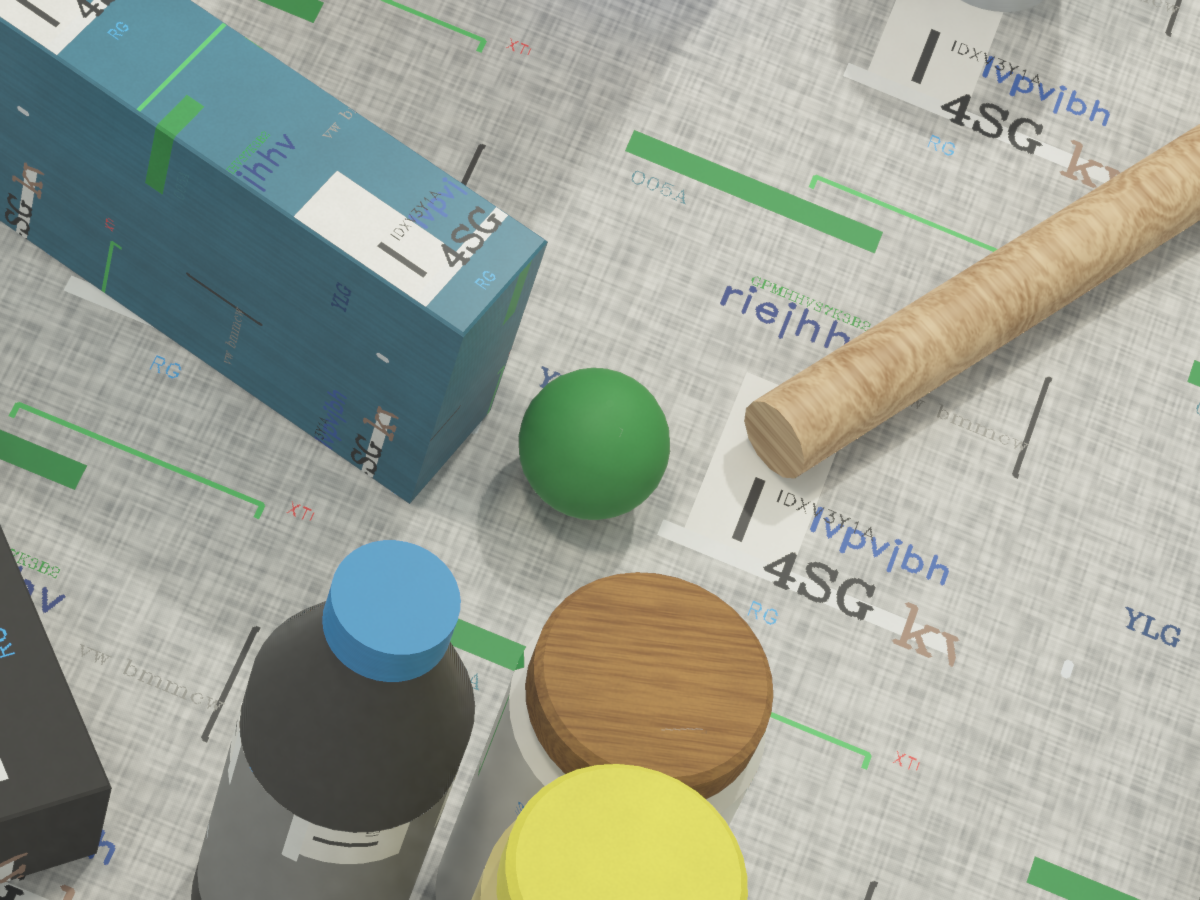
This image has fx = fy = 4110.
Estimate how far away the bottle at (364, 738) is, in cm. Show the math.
Real size ≈ 5.3 cm
Opposite edges: (241, 704), (459, 765)
Size in pixels = √((459 − 241)² + (765 − 704)²) = 226 px
Distance from the camera = focal length × real size ÷ size in pixels = 4110 × 5.3 ÷ 226 = 96.4 cm
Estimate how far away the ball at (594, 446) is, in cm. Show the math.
Real size ≈ 4.2 cm
Opposite edges: (594, 368), (594, 519)
Size in pixels = 519 − 368 = 151 px
Distance from the camera = focal length × real size ÷ size in pixels = 4110 × 4.2 ÷ 151 = 114.3 cm
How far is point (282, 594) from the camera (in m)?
1.118
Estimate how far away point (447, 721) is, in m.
0.963
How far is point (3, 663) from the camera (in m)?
1.046
